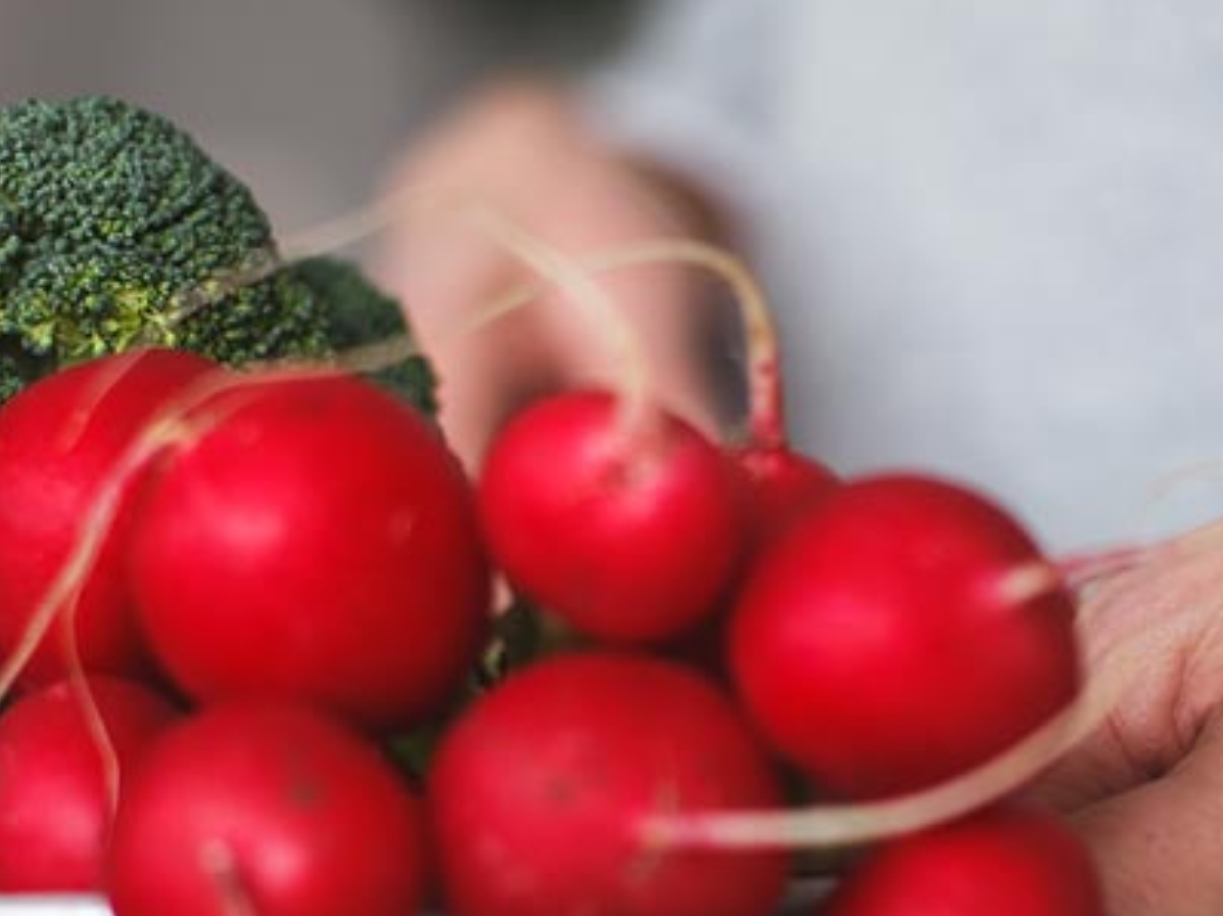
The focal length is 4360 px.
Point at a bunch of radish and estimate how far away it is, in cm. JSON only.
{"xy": [550, 782], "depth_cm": 44.6}
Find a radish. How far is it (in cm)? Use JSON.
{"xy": [599, 825], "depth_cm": 44.5}
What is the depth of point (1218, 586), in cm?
57.0
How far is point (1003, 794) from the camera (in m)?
0.471
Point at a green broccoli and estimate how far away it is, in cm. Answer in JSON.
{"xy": [59, 237], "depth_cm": 54.7}
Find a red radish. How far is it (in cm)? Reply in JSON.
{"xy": [311, 552], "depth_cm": 46.0}
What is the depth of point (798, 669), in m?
0.453
